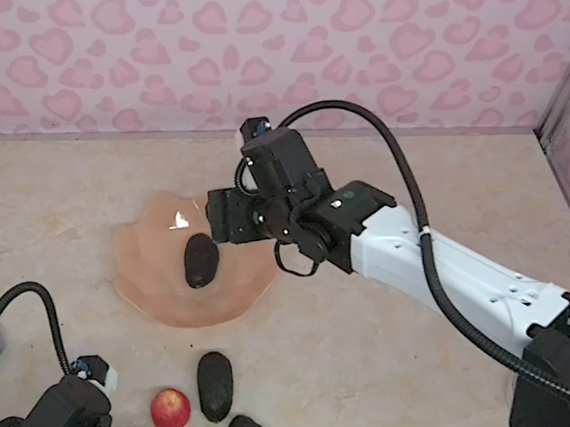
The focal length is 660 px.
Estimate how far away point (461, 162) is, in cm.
120.1
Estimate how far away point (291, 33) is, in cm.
110.5
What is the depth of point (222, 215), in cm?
80.5
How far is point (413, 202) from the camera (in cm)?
61.5
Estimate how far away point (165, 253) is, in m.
1.029
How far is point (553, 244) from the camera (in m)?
1.080
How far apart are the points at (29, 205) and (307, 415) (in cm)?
57.3
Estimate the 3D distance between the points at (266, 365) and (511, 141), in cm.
65.9
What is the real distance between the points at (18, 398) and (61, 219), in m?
0.314
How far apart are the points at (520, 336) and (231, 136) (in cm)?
78.4
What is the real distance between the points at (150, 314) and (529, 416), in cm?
54.1
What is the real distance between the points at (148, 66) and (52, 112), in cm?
21.3
